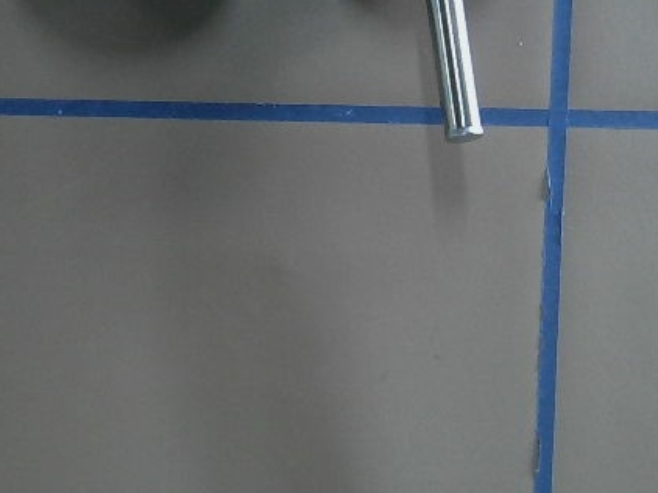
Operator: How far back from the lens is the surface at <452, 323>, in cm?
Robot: 41.2 cm.
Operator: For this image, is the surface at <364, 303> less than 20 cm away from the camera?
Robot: No.
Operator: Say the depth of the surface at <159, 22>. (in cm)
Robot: 41.7 cm.
